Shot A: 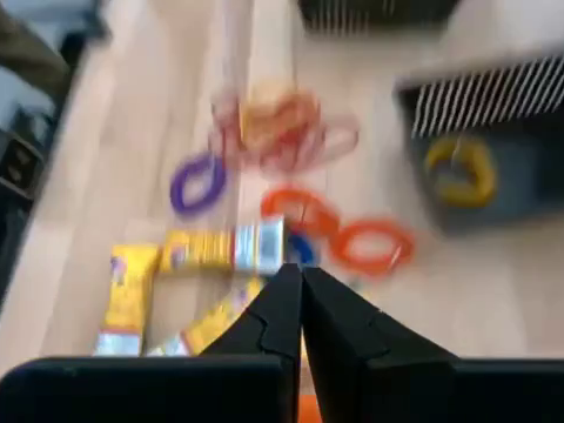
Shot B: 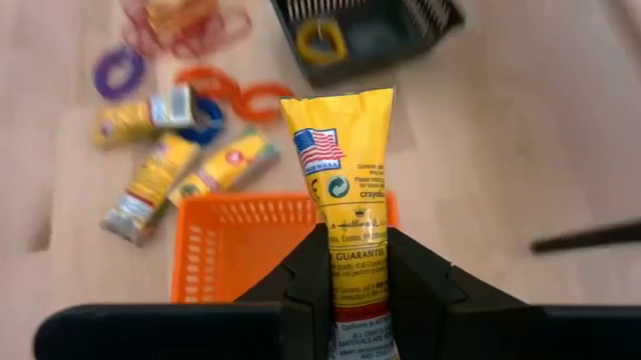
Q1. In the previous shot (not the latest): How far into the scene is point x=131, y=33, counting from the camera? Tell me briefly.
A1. I'd estimate 0.407 m.

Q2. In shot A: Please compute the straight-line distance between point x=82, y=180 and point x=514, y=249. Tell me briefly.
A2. Estimated: 0.345 m.

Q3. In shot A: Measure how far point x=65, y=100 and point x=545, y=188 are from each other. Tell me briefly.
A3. About 0.431 m.

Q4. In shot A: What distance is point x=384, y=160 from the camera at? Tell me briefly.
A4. The depth is 0.306 m.

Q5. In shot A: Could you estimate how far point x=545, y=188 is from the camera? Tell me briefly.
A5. 0.280 m or so.

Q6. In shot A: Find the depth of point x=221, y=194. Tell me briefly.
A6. 0.307 m from the camera.

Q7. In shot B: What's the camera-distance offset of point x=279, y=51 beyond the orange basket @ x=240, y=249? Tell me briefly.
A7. It's 0.059 m farther away.

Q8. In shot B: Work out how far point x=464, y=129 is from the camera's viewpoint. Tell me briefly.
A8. Maybe 0.311 m.

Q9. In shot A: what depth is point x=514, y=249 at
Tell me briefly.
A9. 0.265 m or so.

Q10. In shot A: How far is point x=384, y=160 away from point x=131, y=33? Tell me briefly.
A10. Looks like 0.309 m.

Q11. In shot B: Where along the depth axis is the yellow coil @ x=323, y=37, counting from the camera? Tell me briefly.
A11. Somewhere near 0.330 m.

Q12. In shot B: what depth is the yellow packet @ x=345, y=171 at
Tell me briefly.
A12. 0.092 m from the camera.

